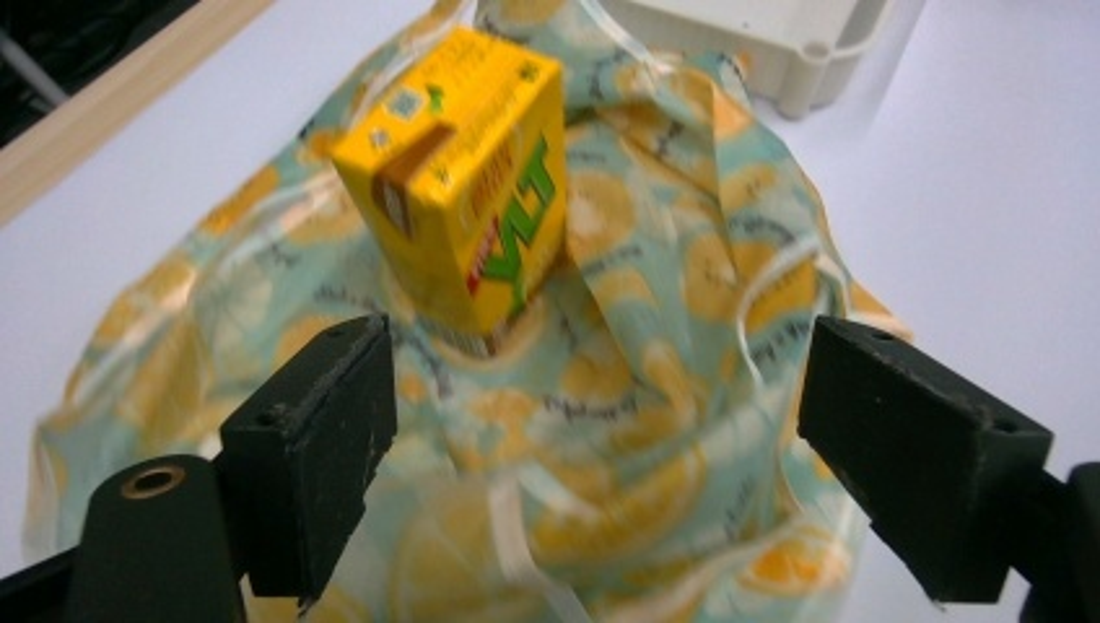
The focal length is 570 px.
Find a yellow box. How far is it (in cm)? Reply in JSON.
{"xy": [447, 162], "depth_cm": 15.4}
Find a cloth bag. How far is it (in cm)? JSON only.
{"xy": [631, 512], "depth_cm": 16.9}
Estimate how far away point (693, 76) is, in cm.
23.8
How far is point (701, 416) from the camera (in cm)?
16.6
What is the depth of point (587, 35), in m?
0.27
